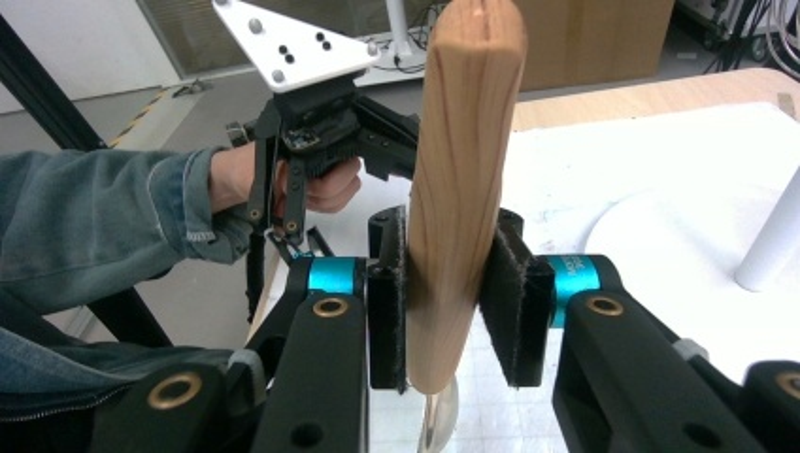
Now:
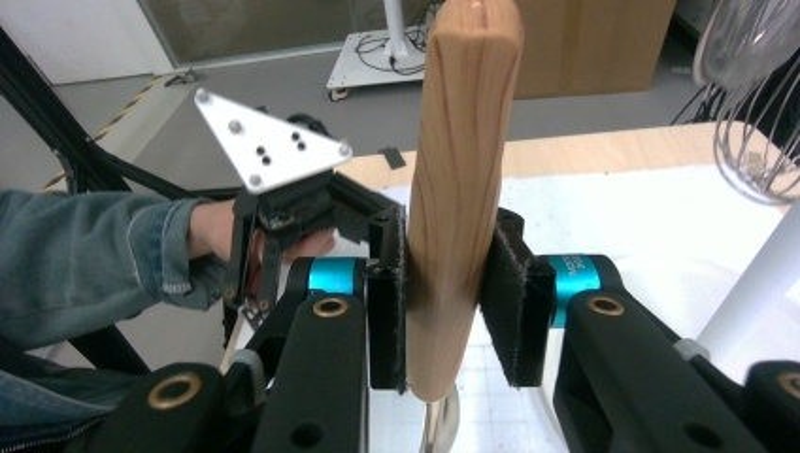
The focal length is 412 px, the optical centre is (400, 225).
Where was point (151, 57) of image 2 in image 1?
[159, 70]
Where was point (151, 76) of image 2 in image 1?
[159, 88]
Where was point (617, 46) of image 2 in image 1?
[622, 34]
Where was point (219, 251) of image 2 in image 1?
[242, 191]
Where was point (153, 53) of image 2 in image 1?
[161, 67]
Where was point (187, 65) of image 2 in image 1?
[194, 76]
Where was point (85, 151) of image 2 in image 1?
hidden
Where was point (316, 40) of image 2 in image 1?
hidden
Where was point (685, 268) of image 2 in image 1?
[727, 193]
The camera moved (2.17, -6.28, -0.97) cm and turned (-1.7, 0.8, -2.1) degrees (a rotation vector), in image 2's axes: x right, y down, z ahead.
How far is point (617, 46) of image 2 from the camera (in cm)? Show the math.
Same point in image 1: (622, 34)
Lens distortion: small
With the camera's turn undone = (622, 34) rotated by (1.7, -0.8, 2.1) degrees = (625, 29)
Disparity in y = 29 - 46 = -17 px
Pixels from centre = 29 - 225 = -196 px
Depth = (focal length * move down - pixels from centre * move ahead) / disparity = (412 * (-6.28) - (-196) * (-0.97)) / (-17) = (-2587.36 - 190.12) / (-17) = -2777.48 / (-17) = 163.4 cm
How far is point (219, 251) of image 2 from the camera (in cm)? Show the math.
Same point in image 1: (242, 191)
Lens distortion: small
With the camera's turn undone = (242, 191) rotated by (1.7, -0.8, 2.1) degrees = (236, 173)
Disparity in y = 173 - 251 = -78 px
Pixels from centre = 173 - 225 = -52 px
Depth = (focal length * move down - pixels from centre * move ahead) / disparity = (412 * (-6.28) - (-52) * (-0.97)) / (-78) = (-2587.36 - 50.44) / (-78) = -2637.8 / (-78) = 33.8 cm
